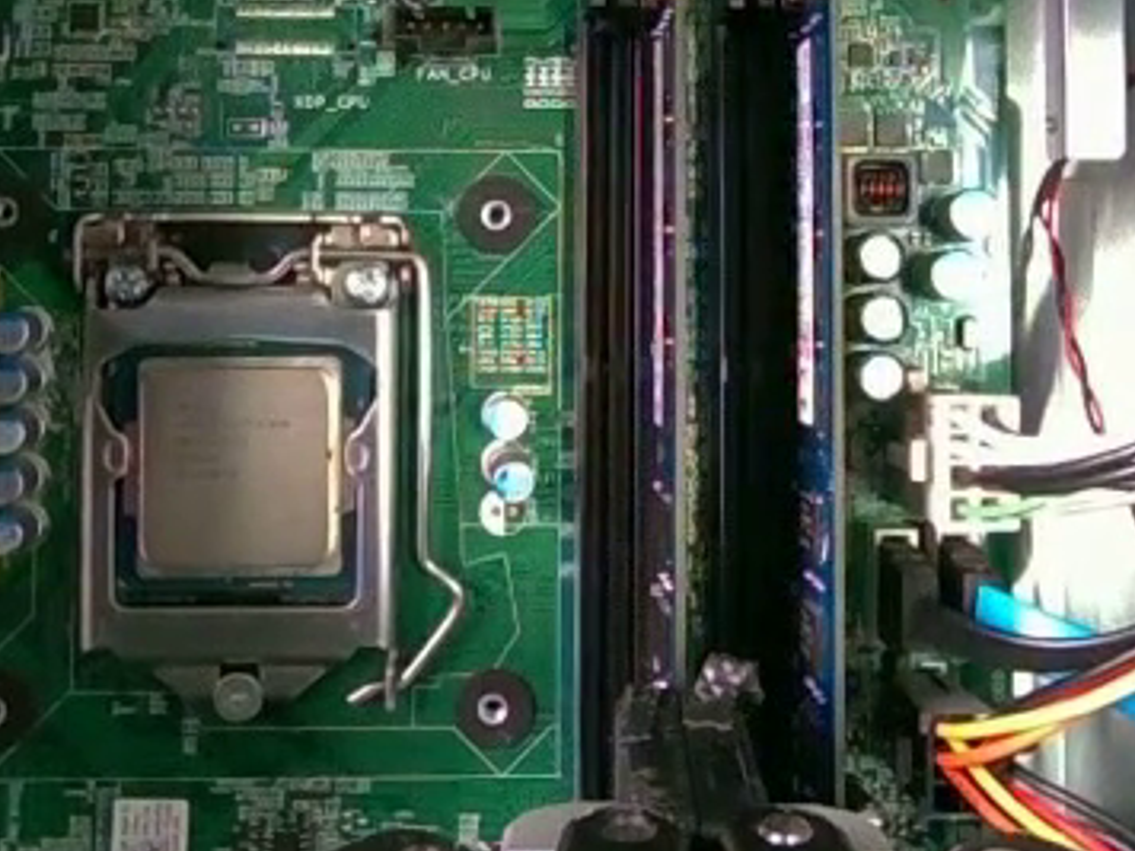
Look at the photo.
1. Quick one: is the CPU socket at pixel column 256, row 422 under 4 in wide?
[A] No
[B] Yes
B
